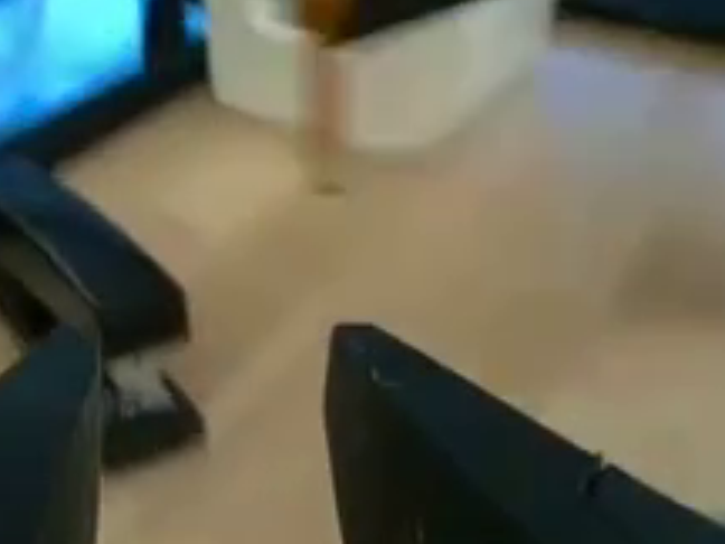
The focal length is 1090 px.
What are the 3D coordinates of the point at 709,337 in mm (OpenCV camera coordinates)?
(124, 23, 440)

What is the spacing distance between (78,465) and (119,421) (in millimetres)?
260

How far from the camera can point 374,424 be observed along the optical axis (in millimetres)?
92

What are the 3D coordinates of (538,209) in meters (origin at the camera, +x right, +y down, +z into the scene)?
(0.075, -0.028, 0.512)

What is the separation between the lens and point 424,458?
0.082 meters

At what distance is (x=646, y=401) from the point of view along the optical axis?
0.402m

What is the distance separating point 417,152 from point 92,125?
160 mm

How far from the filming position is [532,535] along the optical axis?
0.229 feet

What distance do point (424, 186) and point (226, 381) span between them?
175mm

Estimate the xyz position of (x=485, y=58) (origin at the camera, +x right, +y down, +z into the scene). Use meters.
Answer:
(0.059, -0.108, 0.570)

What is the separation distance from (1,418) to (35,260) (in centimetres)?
28.0

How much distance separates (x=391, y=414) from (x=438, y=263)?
37.7 centimetres

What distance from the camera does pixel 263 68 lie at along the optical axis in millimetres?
541

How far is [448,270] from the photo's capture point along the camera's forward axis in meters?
0.460

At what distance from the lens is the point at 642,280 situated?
0.471 m

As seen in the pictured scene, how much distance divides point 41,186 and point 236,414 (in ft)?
0.362

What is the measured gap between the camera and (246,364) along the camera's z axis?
0.392 m

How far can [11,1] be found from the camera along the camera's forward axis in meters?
3.089
